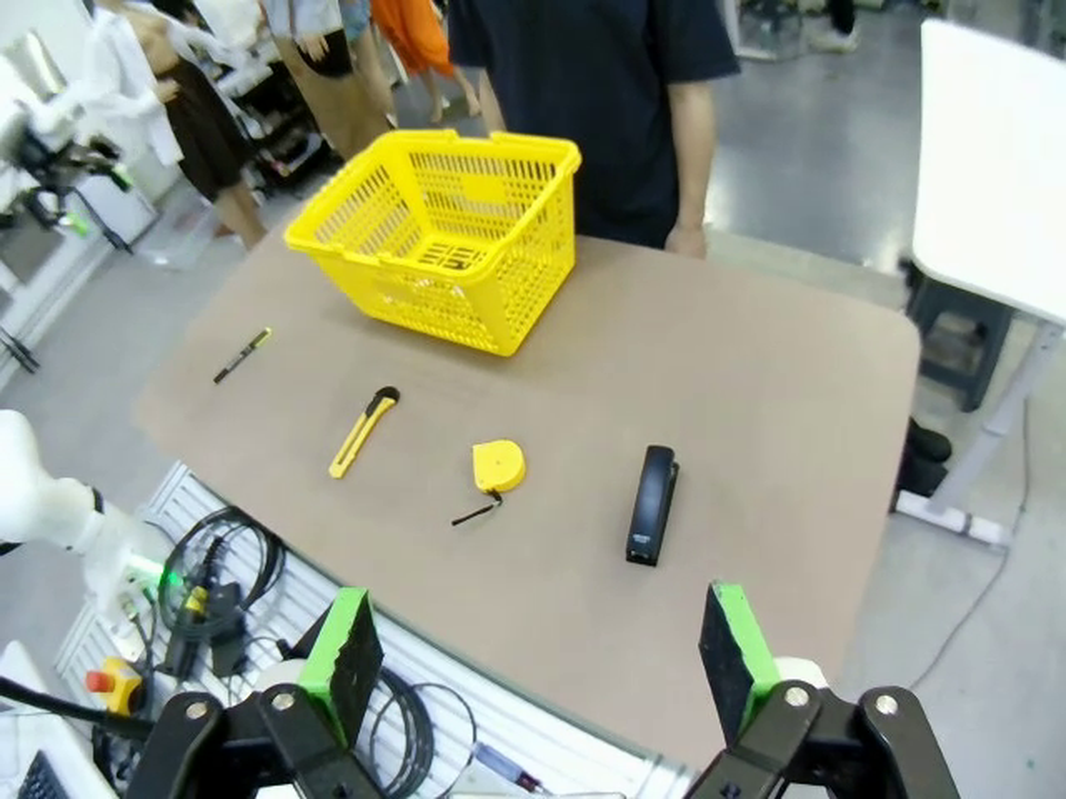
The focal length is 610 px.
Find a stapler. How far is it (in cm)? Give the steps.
Position in the image: (650, 505)
Opposite edges: (640, 562), (665, 447)
Size in pixels = √((665 - 640)² + (562 - 447)²) = 118 px
Physical size ≈ 11.8 cm
Depth = focal length × physical size / size in pixels = 610 × 11.8 / 118 = 61.0 cm
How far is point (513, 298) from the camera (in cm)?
72.1
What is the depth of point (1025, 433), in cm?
139.6
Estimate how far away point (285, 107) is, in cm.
282.5
